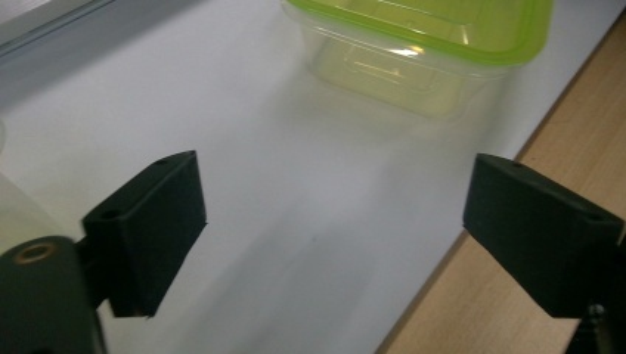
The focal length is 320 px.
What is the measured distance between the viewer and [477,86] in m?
0.180

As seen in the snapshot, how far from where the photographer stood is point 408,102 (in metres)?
0.173

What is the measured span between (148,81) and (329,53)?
0.340 feet

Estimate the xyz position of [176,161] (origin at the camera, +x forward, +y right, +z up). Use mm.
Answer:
(90, -38, 4)

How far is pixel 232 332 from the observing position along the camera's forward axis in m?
0.117

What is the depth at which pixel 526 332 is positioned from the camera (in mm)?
134

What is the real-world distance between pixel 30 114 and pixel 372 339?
197mm

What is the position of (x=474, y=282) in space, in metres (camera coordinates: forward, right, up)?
(0.143, 0.073, -0.047)

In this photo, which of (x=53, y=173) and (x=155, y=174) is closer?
(x=155, y=174)

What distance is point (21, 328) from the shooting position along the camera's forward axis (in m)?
0.046

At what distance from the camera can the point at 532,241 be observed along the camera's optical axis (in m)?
0.074

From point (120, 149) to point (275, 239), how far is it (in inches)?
3.52

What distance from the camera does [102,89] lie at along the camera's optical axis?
0.173 metres

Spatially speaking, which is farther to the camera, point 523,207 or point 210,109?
point 210,109

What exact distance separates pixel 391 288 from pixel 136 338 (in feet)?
0.319

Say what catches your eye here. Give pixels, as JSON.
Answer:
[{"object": "rectangular container", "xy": [430, 36]}]

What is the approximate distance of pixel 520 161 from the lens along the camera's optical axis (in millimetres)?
174

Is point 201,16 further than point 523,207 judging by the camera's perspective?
Yes
